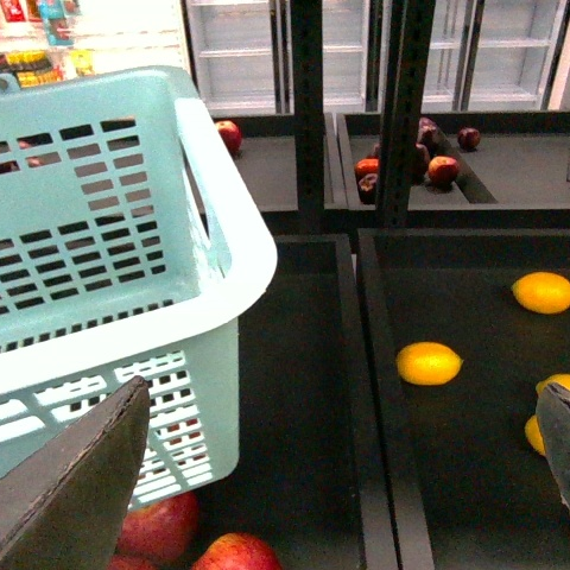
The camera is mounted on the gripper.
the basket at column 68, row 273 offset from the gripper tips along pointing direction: 295 mm.
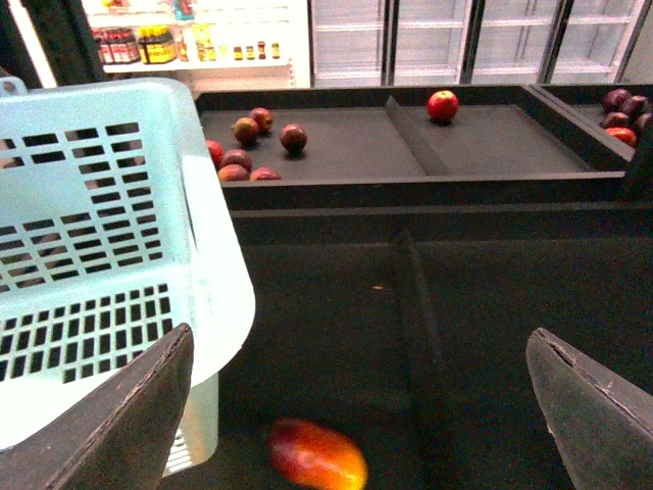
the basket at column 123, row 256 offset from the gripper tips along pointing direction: 274 mm.
